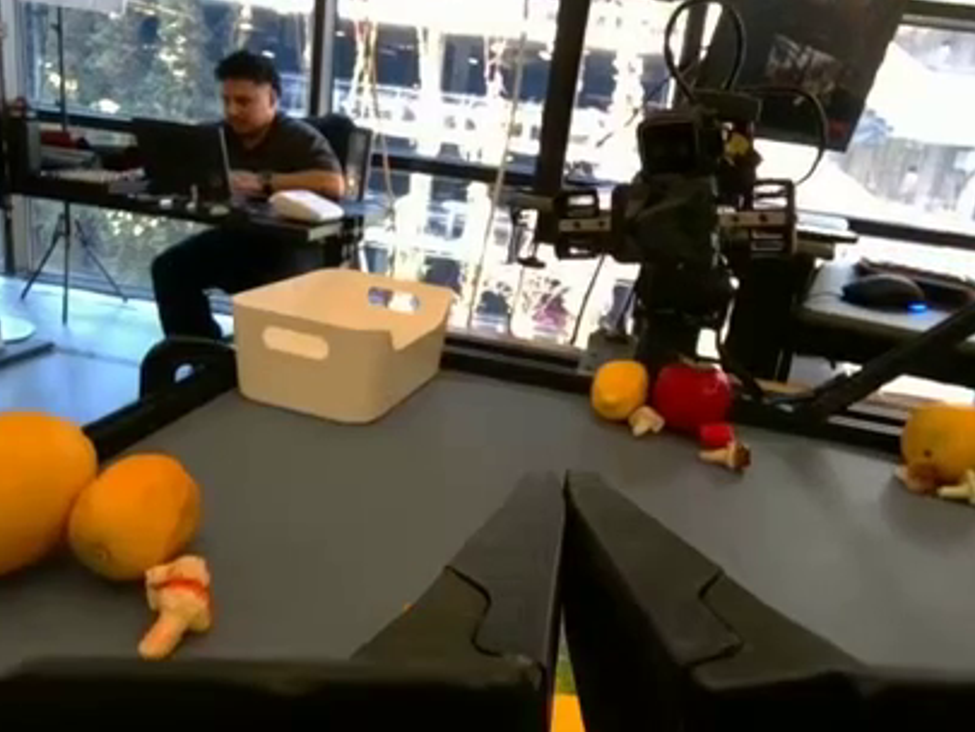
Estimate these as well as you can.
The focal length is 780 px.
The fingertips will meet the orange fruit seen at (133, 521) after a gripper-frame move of 18.6 cm to the left, 14.3 cm down and 23.4 cm forward.
